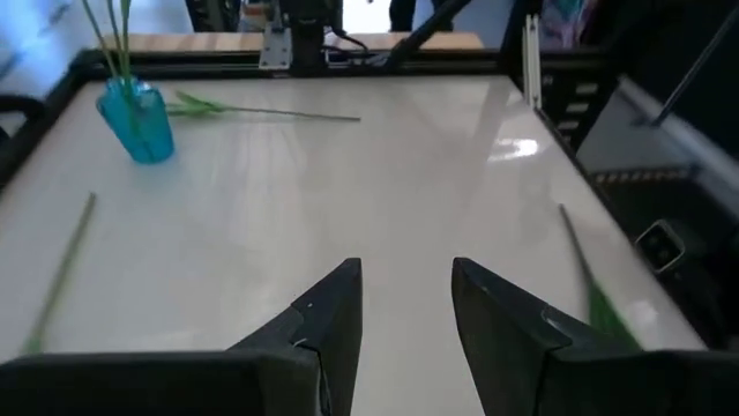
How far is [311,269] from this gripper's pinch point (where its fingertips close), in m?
0.291

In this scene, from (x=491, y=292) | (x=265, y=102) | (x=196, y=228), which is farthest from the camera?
(x=265, y=102)

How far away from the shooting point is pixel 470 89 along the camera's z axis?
25.87 inches

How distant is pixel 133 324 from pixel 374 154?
0.339 m

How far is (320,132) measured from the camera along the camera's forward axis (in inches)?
21.56

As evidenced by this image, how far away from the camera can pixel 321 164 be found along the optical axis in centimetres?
49.8

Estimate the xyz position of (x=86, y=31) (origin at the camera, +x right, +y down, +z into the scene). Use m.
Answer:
(-1.985, -1.242, 2.557)

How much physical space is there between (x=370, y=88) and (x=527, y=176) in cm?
29.8

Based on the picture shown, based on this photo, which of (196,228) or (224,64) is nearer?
(196,228)

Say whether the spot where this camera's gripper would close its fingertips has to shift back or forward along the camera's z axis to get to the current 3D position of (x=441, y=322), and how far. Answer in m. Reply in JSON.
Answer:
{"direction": "forward", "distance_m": 0.247}

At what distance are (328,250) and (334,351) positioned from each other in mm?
341

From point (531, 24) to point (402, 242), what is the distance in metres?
0.469

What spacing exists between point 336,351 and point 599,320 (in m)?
0.365

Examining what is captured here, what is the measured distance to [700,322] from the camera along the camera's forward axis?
14.35 inches

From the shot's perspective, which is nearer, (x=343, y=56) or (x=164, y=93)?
(x=164, y=93)

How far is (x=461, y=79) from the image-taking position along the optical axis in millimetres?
677

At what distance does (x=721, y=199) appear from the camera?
1717 millimetres

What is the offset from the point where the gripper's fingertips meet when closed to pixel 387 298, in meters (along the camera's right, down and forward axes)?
(0.004, 0.067, 0.261)

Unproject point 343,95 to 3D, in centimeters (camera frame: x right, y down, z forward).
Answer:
(-4.9, -19.2, 61.7)

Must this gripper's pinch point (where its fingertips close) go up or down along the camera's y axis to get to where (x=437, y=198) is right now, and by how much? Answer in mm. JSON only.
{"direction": "up", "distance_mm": 36}

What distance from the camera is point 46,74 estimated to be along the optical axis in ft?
7.153

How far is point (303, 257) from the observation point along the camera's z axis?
39.9 cm

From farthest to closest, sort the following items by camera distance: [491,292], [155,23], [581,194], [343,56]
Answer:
[155,23] → [343,56] → [581,194] → [491,292]

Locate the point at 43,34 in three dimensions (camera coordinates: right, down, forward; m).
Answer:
(-2.216, -1.192, 2.491)

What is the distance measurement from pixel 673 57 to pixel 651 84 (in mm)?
184

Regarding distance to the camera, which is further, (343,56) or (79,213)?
(343,56)

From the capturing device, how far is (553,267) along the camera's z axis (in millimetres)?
406
